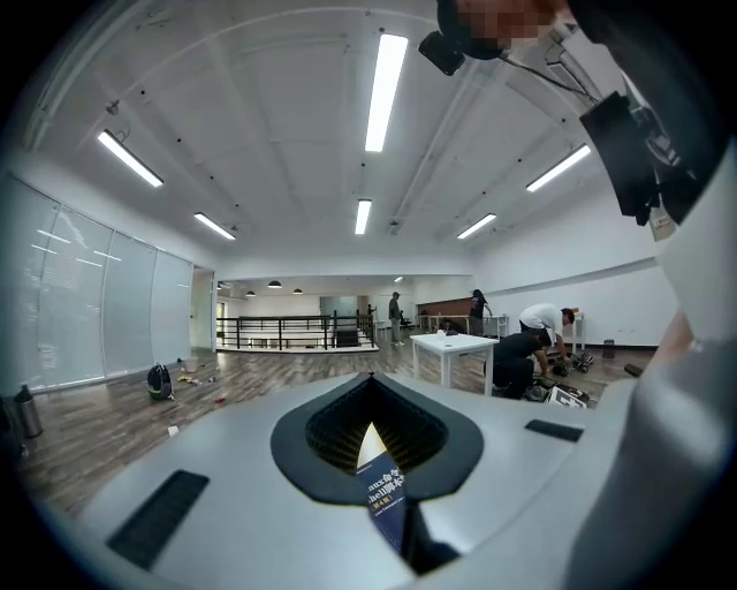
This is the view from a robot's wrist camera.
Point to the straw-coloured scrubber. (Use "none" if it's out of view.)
none
